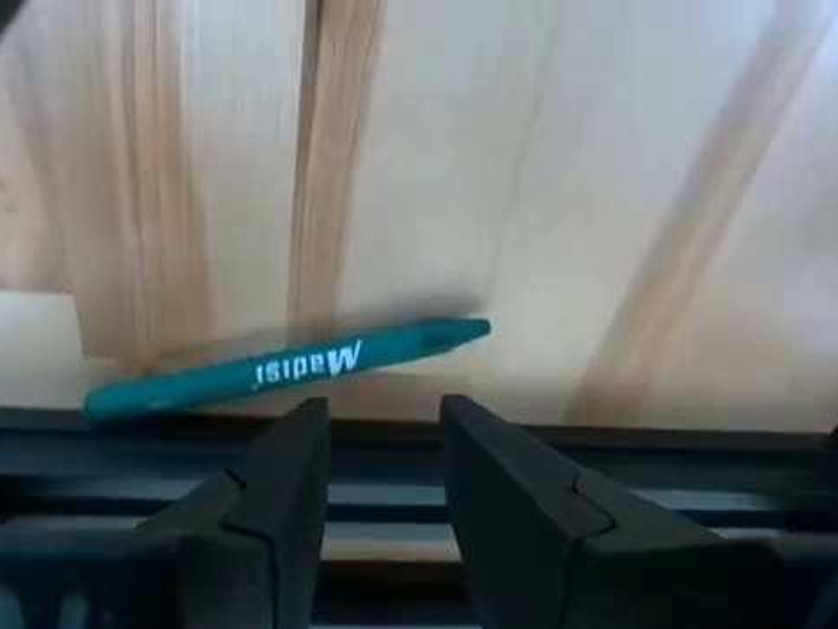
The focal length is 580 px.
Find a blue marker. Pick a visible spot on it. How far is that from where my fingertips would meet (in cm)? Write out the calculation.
Where the fingertips would meet: pixel (388, 425), depth ≈ 11.0 cm
Blue marker: pixel (234, 380), depth ≈ 12.2 cm
Ahead = object depth - fingertip depth = 12.2 - 11.0 = 1.2 cm
Right of the fingertips ≈ -3.1 cm
Down from the fingertips ≈ -0.7 cm
Straight-line distance = √(ahead² + right² + down²) = √(1.2² + (-3.1)² + (-0.7)²) = 3.4 cm
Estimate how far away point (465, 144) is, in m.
0.106
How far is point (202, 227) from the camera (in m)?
0.113
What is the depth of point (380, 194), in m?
0.111
